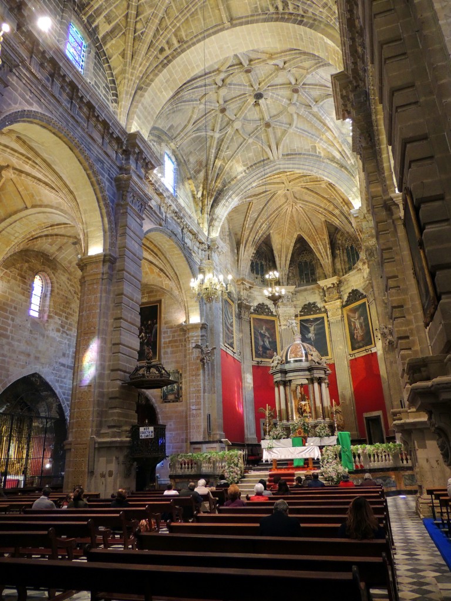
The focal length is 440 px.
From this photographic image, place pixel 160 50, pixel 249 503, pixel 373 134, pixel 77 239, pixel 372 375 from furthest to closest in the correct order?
pixel 372 375, pixel 77 239, pixel 160 50, pixel 373 134, pixel 249 503

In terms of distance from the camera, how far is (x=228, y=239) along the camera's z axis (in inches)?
973

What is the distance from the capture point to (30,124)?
998 cm

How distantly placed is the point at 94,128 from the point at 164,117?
5930mm

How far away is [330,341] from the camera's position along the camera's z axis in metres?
25.3

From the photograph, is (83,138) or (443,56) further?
(83,138)

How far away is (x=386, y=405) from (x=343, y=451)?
24.9 feet

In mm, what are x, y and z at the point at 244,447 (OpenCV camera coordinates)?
(936, 7218, 21359)

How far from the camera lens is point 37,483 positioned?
656 inches

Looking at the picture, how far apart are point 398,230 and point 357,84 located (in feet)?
13.1

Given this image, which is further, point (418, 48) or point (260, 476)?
point (260, 476)

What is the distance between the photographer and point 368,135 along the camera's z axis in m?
10.4

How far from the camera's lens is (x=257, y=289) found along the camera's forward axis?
1044 inches

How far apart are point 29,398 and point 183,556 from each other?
16427 millimetres

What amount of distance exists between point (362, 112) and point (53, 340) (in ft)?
47.5

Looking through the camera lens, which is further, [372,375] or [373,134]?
[372,375]

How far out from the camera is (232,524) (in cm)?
402

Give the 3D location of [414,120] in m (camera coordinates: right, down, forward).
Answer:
(2.13, -2.03, 4.89)

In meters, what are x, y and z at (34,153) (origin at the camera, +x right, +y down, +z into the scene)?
(-5.17, -3.98, 11.78)

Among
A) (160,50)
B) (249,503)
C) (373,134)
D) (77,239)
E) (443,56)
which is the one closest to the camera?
(443,56)

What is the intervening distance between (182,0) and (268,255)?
1644 centimetres

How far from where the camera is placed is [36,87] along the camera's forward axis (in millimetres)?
9797

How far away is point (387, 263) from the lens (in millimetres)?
9109
